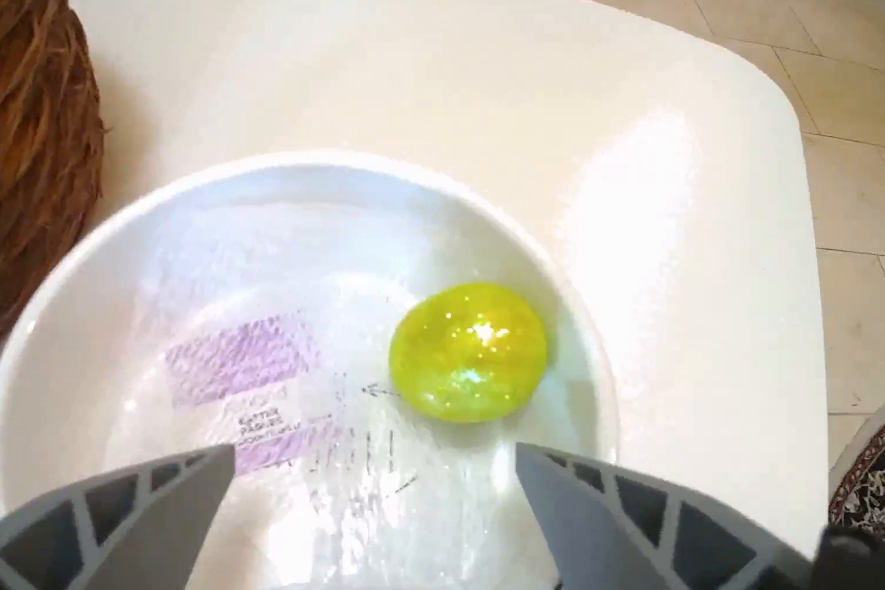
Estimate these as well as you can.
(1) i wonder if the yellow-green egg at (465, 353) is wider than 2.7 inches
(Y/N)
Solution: N
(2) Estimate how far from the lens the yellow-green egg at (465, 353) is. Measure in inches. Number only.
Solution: 5.2
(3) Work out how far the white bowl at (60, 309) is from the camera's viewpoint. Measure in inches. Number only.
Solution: 5.3
